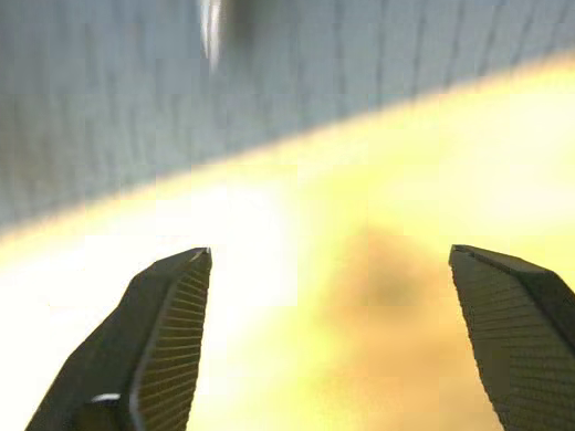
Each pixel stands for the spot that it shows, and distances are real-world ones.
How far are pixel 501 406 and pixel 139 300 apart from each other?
0.223ft

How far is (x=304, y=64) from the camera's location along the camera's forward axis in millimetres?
243

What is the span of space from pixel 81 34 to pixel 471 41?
213 millimetres

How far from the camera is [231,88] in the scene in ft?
0.814

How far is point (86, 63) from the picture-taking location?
21.9 cm

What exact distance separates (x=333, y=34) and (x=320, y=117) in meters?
0.055

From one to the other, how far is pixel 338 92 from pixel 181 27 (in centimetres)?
9.8

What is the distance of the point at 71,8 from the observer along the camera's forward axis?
195 millimetres

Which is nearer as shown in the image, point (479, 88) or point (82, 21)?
point (82, 21)

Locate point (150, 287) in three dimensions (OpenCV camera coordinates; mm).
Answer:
(-24, 13, 77)

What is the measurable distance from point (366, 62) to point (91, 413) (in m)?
0.235

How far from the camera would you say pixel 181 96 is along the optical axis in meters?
0.247

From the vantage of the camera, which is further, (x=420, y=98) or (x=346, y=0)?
(x=420, y=98)

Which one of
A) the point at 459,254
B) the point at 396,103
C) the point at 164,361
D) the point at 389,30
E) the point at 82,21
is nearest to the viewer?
the point at 164,361

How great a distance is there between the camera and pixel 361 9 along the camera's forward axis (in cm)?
22.2

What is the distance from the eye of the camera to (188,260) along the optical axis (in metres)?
0.091

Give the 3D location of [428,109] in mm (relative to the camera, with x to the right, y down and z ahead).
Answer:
(84, -63, 260)

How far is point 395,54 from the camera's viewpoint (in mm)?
250

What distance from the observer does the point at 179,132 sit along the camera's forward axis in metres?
0.266

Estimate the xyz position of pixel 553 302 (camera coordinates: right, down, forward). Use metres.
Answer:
(0.043, 0.014, 0.070)

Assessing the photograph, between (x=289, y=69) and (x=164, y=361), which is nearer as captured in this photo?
(x=164, y=361)

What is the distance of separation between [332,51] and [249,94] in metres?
0.053

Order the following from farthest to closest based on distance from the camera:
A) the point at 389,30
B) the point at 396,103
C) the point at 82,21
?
the point at 396,103 → the point at 389,30 → the point at 82,21
